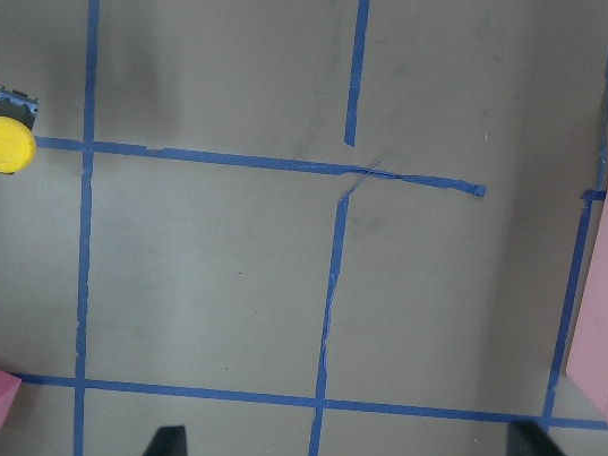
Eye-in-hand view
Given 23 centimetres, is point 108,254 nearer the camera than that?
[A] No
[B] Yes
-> [A]
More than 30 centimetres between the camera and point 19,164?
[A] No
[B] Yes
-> [B]
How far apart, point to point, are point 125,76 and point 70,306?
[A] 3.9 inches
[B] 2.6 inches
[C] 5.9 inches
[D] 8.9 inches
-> [D]
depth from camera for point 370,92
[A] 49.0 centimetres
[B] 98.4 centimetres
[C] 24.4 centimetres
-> [A]
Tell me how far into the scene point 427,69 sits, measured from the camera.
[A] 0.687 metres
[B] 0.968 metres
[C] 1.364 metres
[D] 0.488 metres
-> [D]
